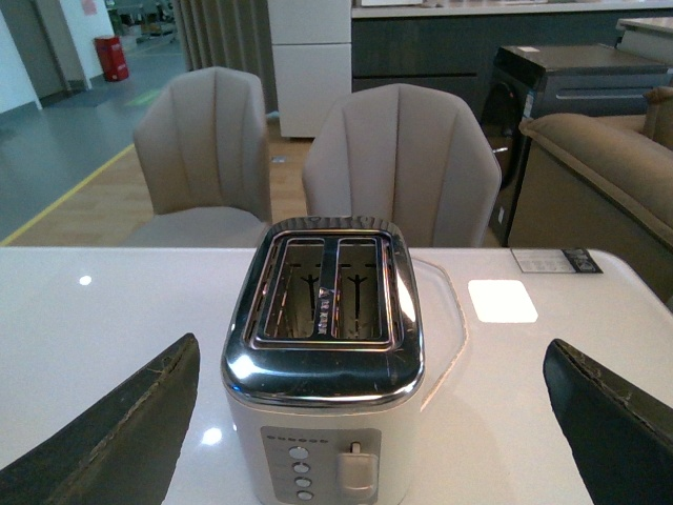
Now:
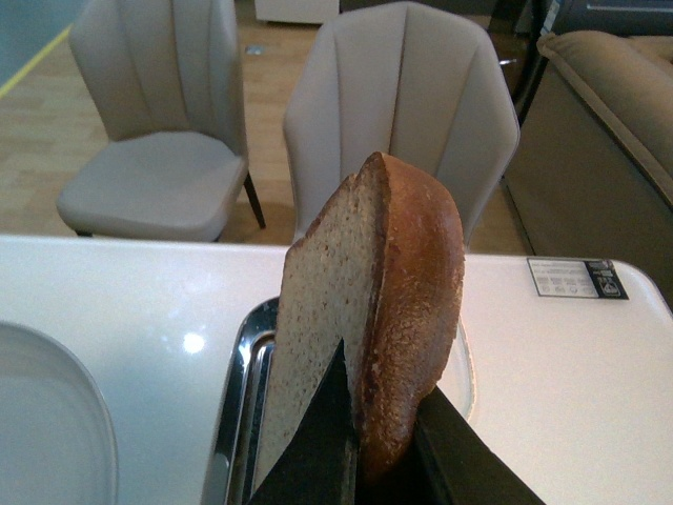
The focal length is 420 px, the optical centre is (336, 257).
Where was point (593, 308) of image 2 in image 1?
[571, 279]
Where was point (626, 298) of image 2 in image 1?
[600, 272]
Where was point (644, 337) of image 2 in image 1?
[620, 298]
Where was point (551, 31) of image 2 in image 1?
[530, 117]
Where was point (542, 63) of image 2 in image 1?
[526, 146]
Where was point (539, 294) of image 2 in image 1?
[523, 271]
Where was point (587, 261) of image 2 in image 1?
[564, 249]
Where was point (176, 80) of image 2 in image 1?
[214, 162]
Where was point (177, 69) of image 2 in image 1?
[215, 153]
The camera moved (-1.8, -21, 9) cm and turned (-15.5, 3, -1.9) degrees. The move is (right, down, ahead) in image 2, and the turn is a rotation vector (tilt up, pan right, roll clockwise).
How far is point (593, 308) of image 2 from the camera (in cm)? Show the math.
Same point in image 1: (571, 279)
Lens distortion: small
Corrected for the turn = (571, 279) rotated by (15.5, -3, 1.9) degrees = (548, 172)
Disparity in y = 172 - 308 = -136 px
Pixels from centre = 172 - 257 = -85 px
Depth = (focal length * move down - pixels from centre * move ahead) / disparity = (420 * (-21) - (-85) * 9) / (-136) = (-8820 - (-765)) / (-136) = -8055 / (-136) = 59.2 cm
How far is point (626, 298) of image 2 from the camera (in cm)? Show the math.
Same point in image 1: (600, 272)
Lens distortion: small
Corrected for the turn = (600, 272) rotated by (15.5, -3, 1.9) degrees = (577, 166)
Disparity in y = 166 - 298 = -132 px
Pixels from centre = 166 - 257 = -91 px
Depth = (focal length * move down - pixels from centre * move ahead) / disparity = (420 * (-21) - (-91) * 9) / (-132) = (-8820 - (-819)) / (-132) = -8001 / (-132) = 60.6 cm
